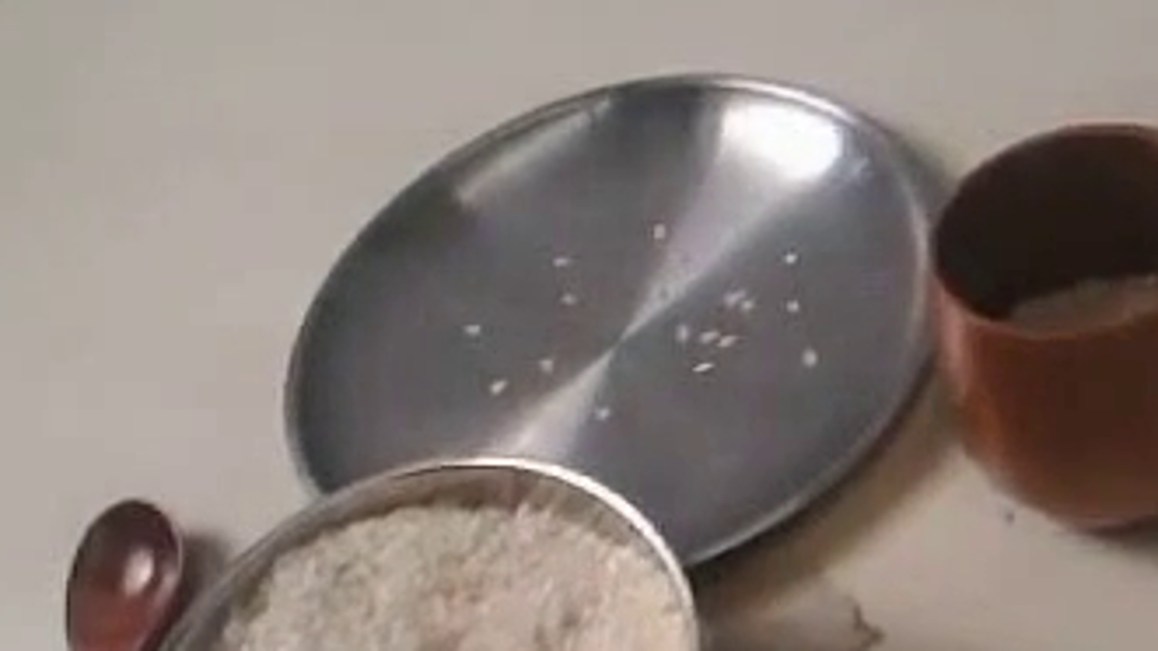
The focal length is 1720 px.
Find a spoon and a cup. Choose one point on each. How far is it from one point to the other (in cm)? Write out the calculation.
Spoon: pixel (124, 586), depth ≈ 49.8 cm
Cup: pixel (1110, 404), depth ≈ 36.7 cm
Offset in the image plane ≈ 25.4 cm
Depth offset = 49.8 - 36.7 = 13.1 cm
Total distance = sqrt(offset in the image plane^2 + depth offset^2) = sqrt(25.4^2 + 13.1^2) = 28.6 cm
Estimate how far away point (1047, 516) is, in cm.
42.6
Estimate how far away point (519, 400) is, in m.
0.508
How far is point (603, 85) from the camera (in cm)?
59.2
